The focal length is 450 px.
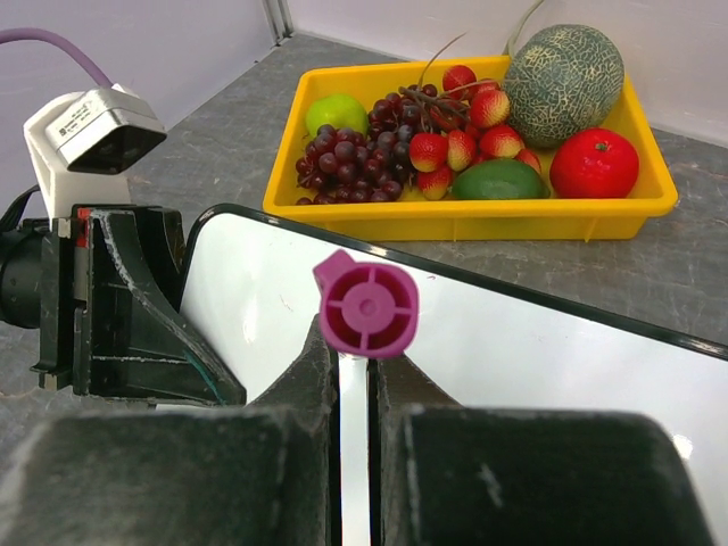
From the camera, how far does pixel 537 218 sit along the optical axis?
1.332 feet

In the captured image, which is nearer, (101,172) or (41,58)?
(101,172)

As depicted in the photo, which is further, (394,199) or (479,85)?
(479,85)

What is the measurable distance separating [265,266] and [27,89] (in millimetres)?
517

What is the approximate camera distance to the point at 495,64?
51.4 centimetres

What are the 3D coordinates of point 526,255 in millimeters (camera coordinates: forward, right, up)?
(434, 160, 18)

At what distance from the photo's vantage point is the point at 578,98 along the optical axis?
42.2cm

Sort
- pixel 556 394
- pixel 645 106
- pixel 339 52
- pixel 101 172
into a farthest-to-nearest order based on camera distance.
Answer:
pixel 339 52 > pixel 645 106 > pixel 101 172 > pixel 556 394

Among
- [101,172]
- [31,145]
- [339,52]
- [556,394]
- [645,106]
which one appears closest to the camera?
[556,394]

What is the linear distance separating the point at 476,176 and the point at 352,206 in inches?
4.82

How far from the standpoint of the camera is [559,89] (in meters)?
0.424

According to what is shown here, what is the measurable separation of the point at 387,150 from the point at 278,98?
0.882ft

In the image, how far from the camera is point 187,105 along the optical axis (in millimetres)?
723

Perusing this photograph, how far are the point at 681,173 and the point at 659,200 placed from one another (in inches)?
5.38

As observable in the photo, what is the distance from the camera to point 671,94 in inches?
20.00

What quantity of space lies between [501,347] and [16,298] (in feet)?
0.826

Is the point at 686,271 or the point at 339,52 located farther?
the point at 339,52

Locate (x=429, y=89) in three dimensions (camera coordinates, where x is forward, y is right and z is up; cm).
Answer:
(53.9, 8.2, 22.4)

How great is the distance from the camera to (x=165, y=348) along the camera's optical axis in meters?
0.241

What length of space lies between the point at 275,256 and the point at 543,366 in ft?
0.470

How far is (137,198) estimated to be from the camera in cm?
56.4

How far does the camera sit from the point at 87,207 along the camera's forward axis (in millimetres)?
230

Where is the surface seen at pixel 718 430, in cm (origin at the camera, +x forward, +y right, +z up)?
(16.7, 13.5, -6.0)
